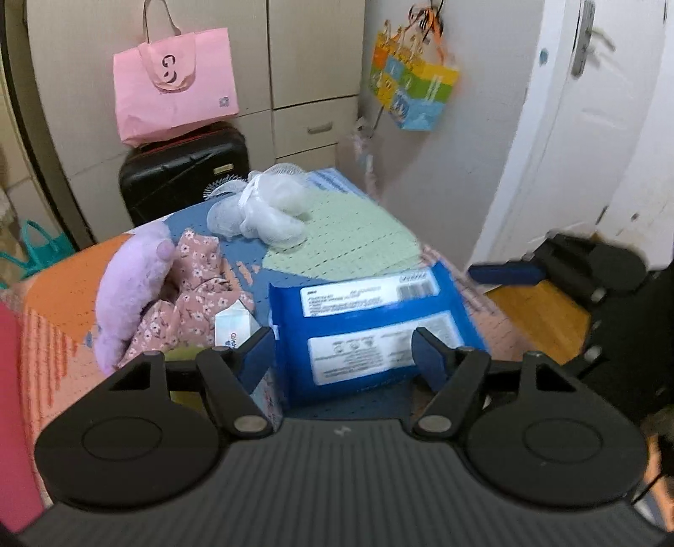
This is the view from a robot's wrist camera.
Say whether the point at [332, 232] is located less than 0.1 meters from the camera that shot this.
No
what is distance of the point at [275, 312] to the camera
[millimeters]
Looks like 191 millimeters.
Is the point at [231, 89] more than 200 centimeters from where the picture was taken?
No
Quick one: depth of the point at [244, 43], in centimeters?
Around 71.0 centimeters.
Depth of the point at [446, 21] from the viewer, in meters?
The camera is 0.586 meters from the point at [446, 21].
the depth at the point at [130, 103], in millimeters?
Maybe 560 millimeters.
